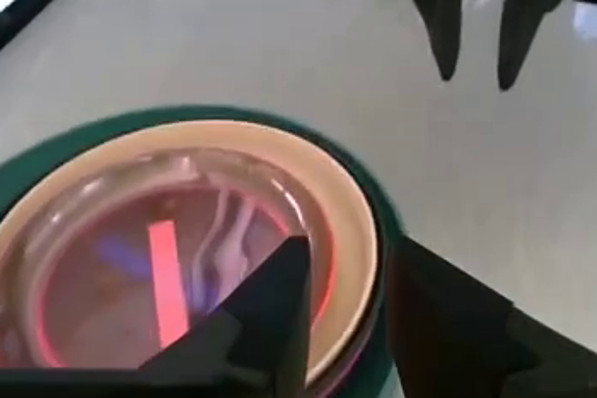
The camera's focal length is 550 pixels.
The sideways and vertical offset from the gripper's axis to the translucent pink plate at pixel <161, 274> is 2.9 inches to the left and 3.4 inches down.
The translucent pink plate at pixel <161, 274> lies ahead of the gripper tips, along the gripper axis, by 5.3 inches.
